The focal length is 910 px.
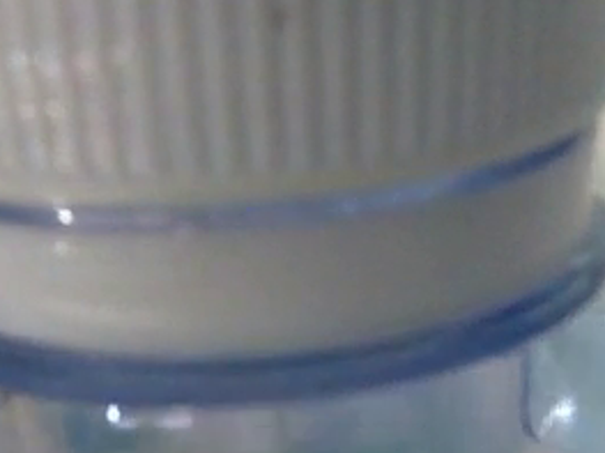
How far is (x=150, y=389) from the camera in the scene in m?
0.17

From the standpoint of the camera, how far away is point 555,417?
178 mm

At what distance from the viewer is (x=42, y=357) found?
0.17 meters

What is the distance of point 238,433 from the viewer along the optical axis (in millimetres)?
171

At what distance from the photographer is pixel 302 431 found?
17.3 cm

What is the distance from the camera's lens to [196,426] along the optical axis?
17.0cm
